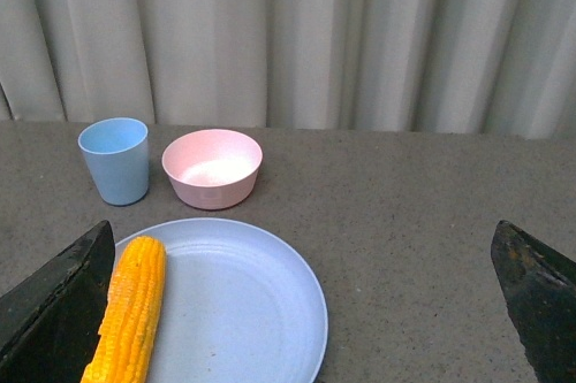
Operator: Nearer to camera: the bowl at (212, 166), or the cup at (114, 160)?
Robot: the cup
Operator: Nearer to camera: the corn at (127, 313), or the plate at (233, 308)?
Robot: the corn
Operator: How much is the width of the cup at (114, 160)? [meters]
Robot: about 0.067 meters
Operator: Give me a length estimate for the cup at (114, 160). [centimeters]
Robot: about 10.4 centimeters
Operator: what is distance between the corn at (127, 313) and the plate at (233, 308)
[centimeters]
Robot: about 9.8 centimeters
